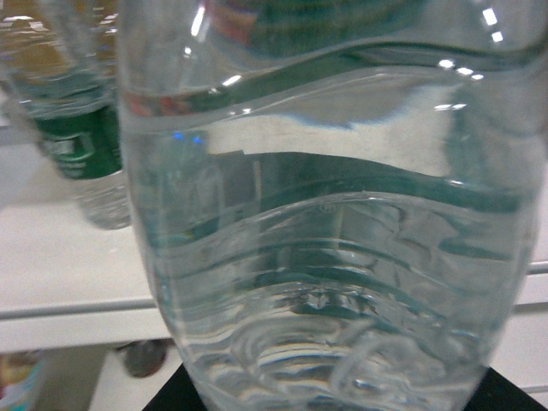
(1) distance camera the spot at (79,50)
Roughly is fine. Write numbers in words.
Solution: Two hundred twenty-nine millimetres
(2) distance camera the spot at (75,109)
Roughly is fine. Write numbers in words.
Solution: Two hundred forty-two millimetres
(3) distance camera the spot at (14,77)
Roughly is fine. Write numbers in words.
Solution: Two hundred twenty-six millimetres
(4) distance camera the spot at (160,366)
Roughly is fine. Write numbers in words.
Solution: Five hundred twenty-five millimetres
